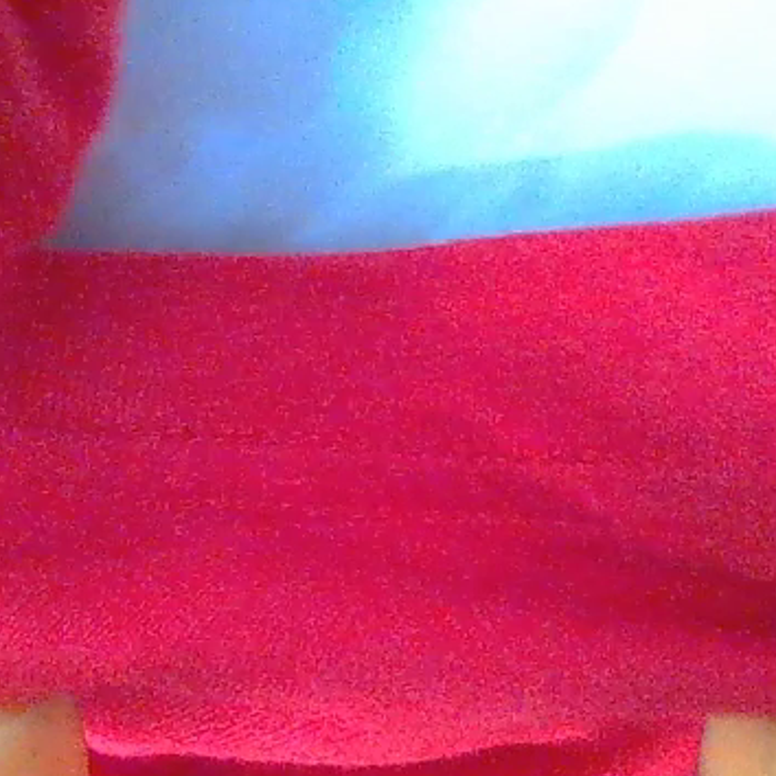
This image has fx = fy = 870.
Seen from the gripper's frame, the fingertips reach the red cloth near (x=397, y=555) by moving 0.0 in right, 0.8 in up and 0.2 in forward.
